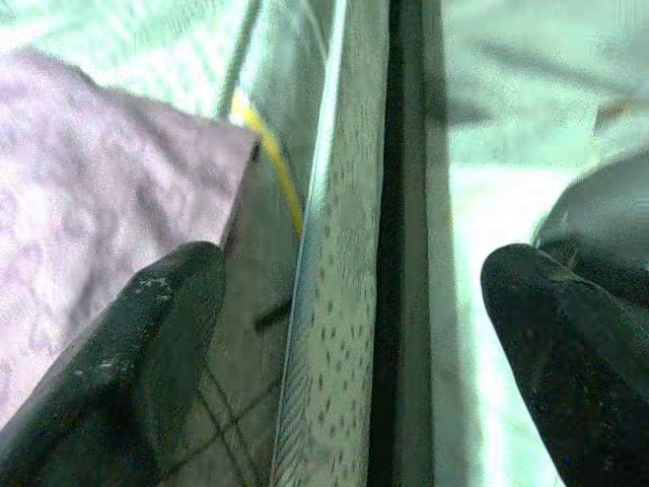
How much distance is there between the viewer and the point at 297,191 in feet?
0.828

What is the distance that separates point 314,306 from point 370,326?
109mm

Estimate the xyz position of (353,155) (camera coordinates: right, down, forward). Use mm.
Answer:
(21, -72, 344)

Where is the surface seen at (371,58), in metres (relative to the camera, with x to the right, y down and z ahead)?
(0.050, -0.209, 0.467)

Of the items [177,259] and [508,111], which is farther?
[508,111]

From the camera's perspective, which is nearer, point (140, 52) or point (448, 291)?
point (140, 52)

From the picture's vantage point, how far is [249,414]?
0.174 meters

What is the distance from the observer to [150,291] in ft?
0.230

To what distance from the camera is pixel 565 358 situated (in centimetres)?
6.8

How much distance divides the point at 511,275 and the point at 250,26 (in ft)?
0.841

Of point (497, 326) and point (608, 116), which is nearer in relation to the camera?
point (497, 326)

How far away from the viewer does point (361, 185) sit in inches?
14.04

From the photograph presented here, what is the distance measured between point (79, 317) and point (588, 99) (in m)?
0.817

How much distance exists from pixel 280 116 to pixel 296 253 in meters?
0.088

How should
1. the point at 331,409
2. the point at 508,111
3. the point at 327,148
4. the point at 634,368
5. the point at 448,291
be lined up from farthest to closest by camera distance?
the point at 508,111 > the point at 448,291 > the point at 327,148 > the point at 331,409 > the point at 634,368

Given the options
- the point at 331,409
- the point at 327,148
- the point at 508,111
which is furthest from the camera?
the point at 508,111

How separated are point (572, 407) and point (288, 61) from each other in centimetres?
27.4

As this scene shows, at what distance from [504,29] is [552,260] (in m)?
0.915

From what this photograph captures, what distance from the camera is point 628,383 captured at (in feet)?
0.180

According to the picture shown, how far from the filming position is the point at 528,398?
8.0 centimetres

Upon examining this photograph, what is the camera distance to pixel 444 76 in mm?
822

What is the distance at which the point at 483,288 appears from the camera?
0.342 feet

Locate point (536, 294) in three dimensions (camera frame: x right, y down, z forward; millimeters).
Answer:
(39, 10, 76)
